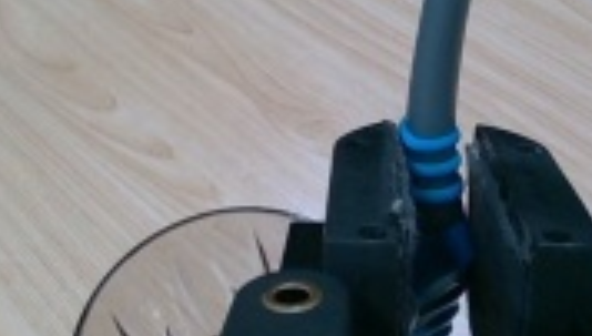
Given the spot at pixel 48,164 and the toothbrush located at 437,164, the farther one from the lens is the spot at pixel 48,164.
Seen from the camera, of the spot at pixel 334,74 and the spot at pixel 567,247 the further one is the spot at pixel 334,74.
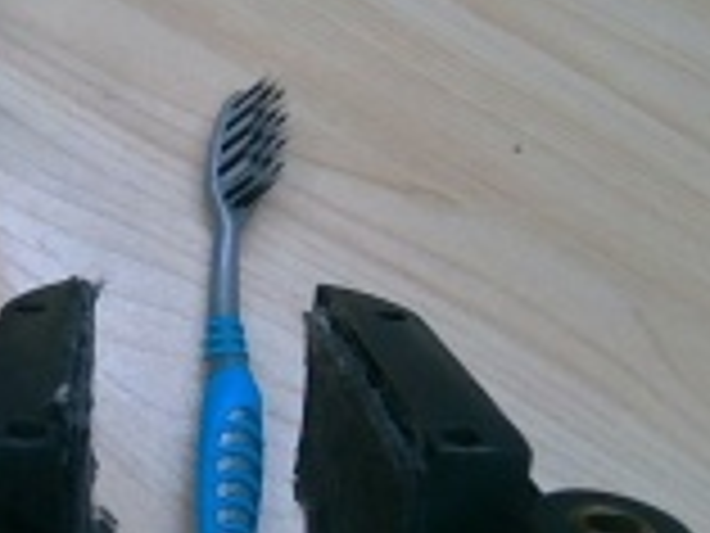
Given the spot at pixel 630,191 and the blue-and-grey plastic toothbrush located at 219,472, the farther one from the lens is the spot at pixel 630,191.
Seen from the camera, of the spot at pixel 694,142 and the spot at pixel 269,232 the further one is the spot at pixel 694,142.
